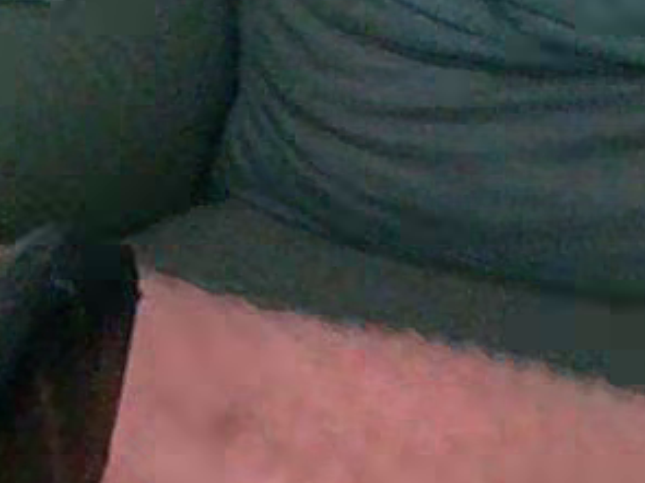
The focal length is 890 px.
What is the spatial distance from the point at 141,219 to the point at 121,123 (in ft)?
0.225

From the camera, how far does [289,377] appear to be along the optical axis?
34.1 centimetres

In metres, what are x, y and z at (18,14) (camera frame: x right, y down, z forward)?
(-0.194, -0.145, 0.565)

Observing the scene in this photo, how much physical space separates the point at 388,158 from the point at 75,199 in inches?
7.74

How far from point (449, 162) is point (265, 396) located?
0.840ft

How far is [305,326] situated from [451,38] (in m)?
0.240

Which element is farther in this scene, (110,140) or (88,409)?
(110,140)

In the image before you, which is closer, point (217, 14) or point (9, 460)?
point (9, 460)

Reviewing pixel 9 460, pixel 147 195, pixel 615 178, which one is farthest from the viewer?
pixel 147 195

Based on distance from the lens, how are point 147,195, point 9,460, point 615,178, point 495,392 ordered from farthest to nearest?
point 147,195 > point 615,178 > point 495,392 > point 9,460

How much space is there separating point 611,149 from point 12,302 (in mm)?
479

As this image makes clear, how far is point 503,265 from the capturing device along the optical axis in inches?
21.40

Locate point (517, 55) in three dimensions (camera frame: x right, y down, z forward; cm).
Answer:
(11.6, -11.1, 51.7)

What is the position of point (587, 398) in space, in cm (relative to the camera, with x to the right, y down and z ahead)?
(10.3, 6.1, 34.3)

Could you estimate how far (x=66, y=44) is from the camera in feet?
1.857

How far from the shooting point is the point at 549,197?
0.524m

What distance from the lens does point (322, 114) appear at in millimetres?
578

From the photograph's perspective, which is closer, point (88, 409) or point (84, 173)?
point (88, 409)

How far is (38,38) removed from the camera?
0.557m

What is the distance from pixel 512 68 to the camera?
0.520 meters

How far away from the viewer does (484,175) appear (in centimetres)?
53.6

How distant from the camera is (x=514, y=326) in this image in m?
0.512

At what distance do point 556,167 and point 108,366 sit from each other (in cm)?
46.1
